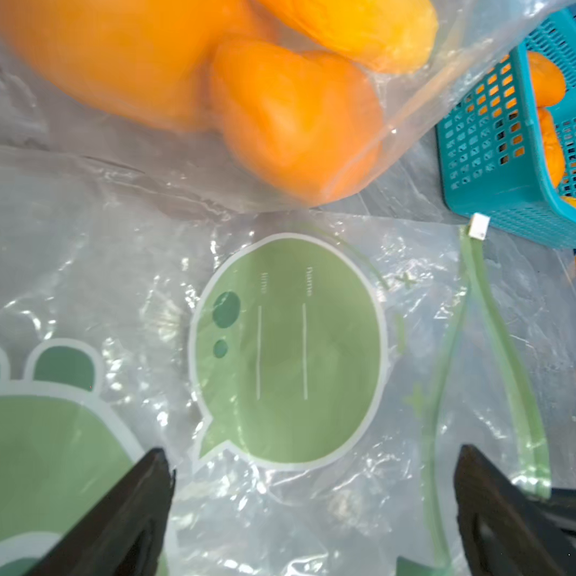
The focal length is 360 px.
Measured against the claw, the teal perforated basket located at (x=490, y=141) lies right.
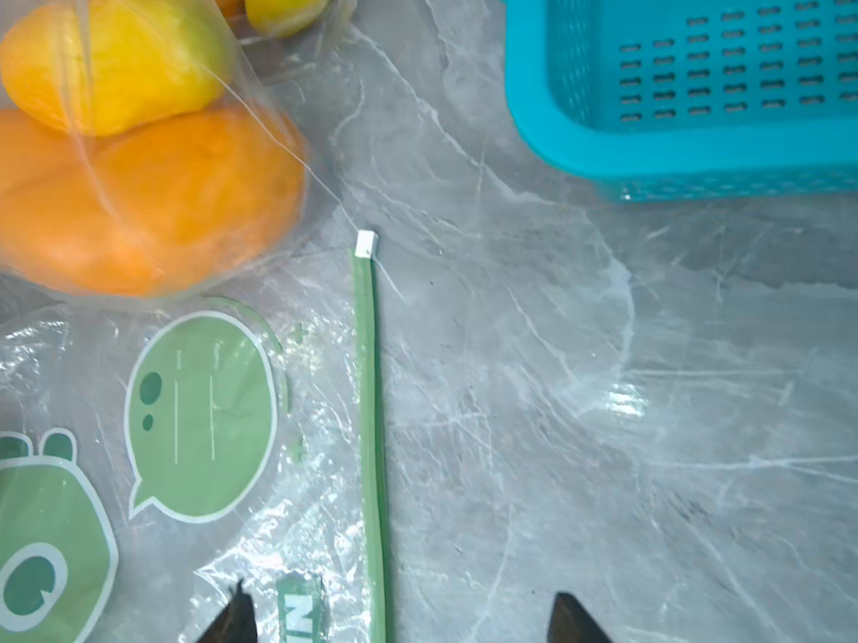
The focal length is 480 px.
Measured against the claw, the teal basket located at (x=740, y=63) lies right.
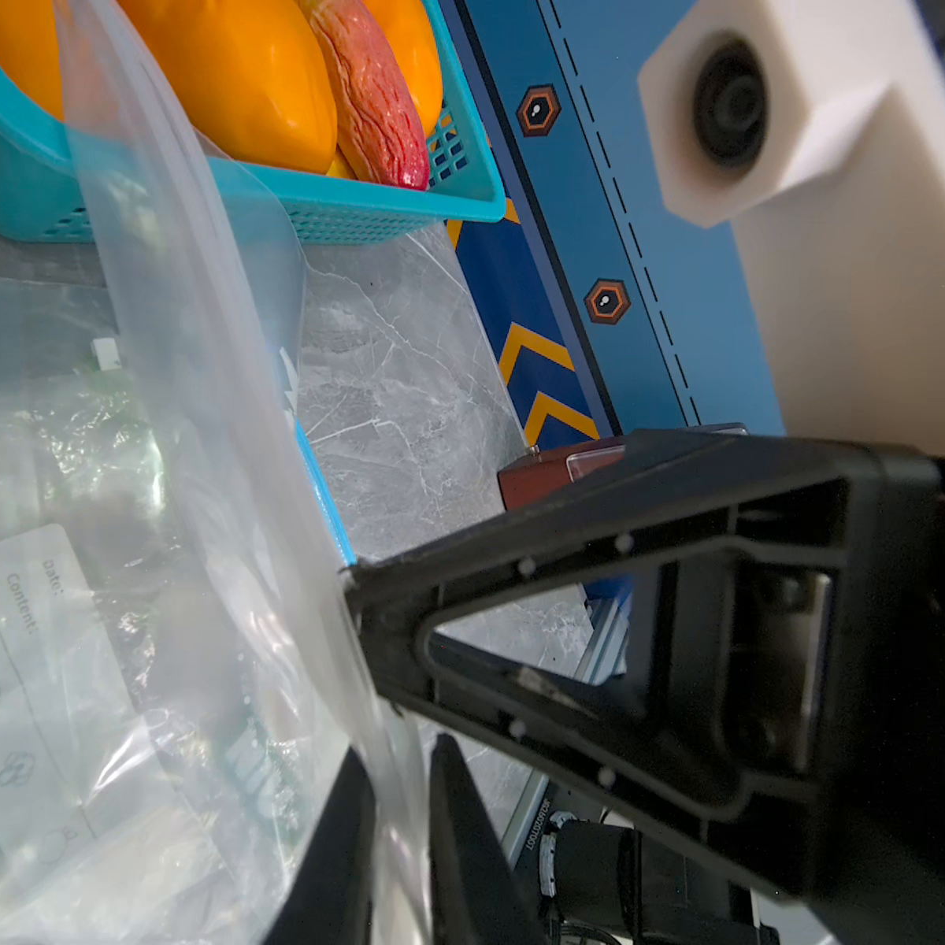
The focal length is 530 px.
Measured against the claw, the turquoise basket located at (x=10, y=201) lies left.
